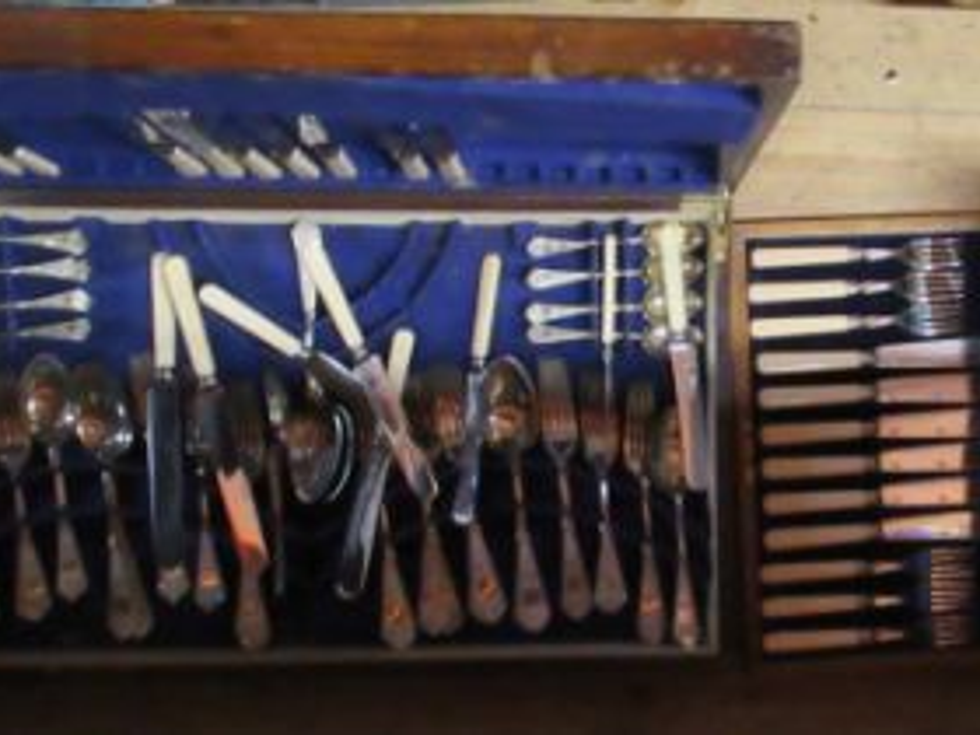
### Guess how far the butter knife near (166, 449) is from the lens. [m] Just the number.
1.46

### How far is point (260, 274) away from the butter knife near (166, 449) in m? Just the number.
0.14

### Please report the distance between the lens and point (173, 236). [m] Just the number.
1.50

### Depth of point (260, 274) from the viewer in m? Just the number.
1.51

